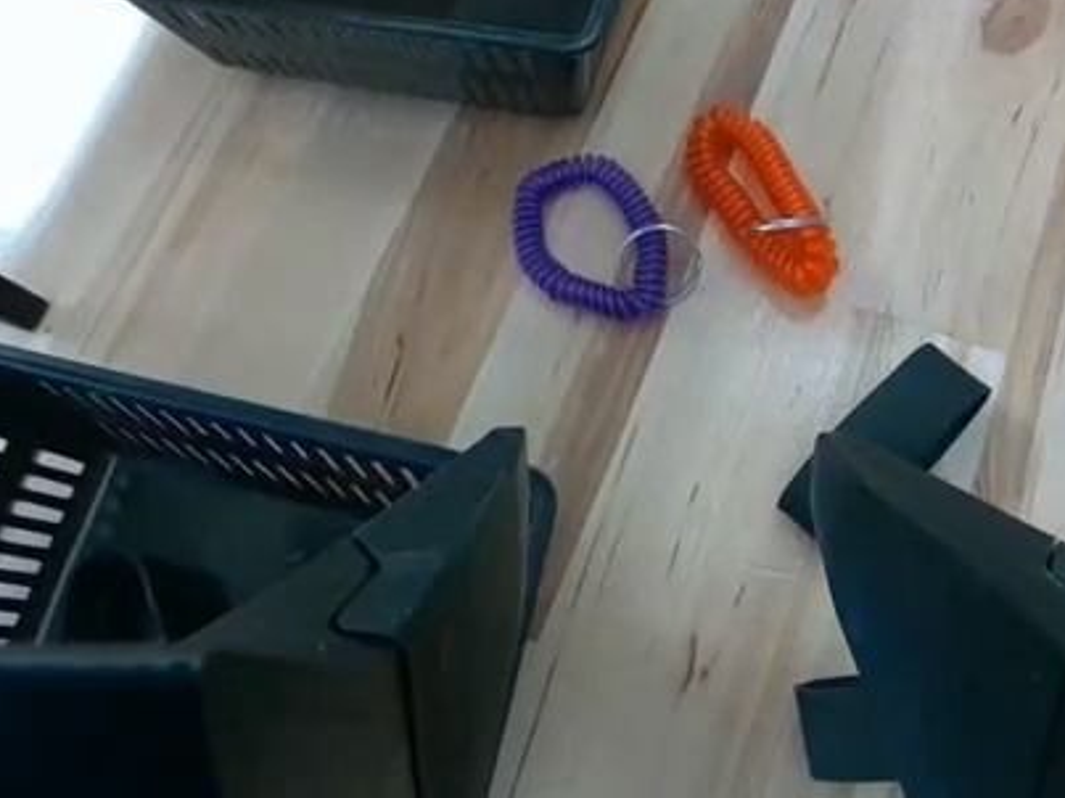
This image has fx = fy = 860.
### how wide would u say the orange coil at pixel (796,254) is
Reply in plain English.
Maybe 2.4 centimetres.

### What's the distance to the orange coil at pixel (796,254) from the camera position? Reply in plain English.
About 22.9 centimetres.

